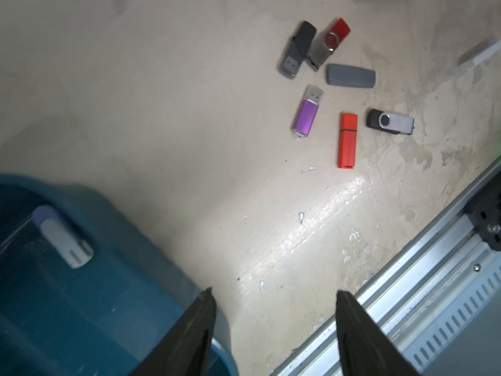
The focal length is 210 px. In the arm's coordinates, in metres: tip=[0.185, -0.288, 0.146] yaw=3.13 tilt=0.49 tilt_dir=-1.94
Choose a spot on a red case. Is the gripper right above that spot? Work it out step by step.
Red case: at (348, 131)
Where the gripper would land: (256, 233)
Gap right in the image ~ 0.099 m
Gap up in the image ~ 0.101 m
Image right, in the arm's axes = (cos(yaw), sin(yaw)) = (cos(3.13), sin(3.13)) = (-1.000, 0.012)
Image up, in the arm's axes = (-sin(yaw), cos(yaw)) = (-0.012, -1.000)
Move = gap right * image right + gap up * image up = 0.099 * (-1.000, 0.012) + 0.101 * (-0.012, -1.000) = (-0.100, -0.100) m
Goal = tip + move = (0.185, -0.288) + (-0.100, -0.100) = (0.085, -0.388) m
Length of the move = sqrt((-0.100)**2 + (-0.100)**2) = 0.141 m
Lined up (within 0.02 m)? 0.141 >= 0.02, so no
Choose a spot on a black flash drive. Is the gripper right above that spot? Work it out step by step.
Black flash drive: at (300, 42)
Where the gripper would land: (256, 233)
Gap right in the image ~ 0.045 m
Gap up in the image ~ 0.183 m
Image right, in the arm's axes = (cos(yaw), sin(yaw)) = (cos(3.13), sin(3.13)) = (-1.000, 0.012)
Image up, in the arm's axes = (-sin(yaw), cos(yaw)) = (-0.012, -1.000)
Move = gap right * image right + gap up * image up = 0.045 * (-1.000, 0.012) + 0.183 * (-0.012, -1.000) = (-0.047, -0.182) m
Goal = tip + move = (0.185, -0.288) + (-0.047, -0.182) = (0.138, -0.470) m
Length of the move = sqrt((-0.047)**2 + (-0.182)**2) = 0.188 m
Lined up (within 0.02 m)? 0.188 >= 0.02, so no
